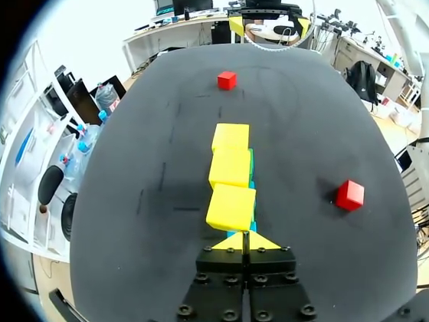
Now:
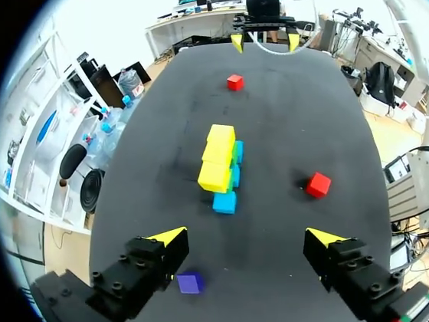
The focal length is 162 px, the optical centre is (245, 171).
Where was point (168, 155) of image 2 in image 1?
[149, 173]
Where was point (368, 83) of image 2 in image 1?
[350, 82]
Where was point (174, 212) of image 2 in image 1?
[168, 254]
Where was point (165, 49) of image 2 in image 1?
[142, 62]
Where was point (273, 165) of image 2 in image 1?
[294, 176]
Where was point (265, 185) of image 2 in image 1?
[289, 205]
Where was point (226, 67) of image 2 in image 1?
[214, 66]
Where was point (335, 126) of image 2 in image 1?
[348, 125]
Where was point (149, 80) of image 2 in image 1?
[125, 92]
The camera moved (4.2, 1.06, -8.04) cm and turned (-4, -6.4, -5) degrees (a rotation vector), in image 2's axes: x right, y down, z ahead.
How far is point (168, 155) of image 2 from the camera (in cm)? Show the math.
In image 1: (149, 173)
Lens distortion: too large to triangulate
Estimated depth ≈ 31.3 cm
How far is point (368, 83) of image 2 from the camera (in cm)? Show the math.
In image 1: (350, 82)
Lens distortion: too large to triangulate
Estimated depth ≈ 118.9 cm
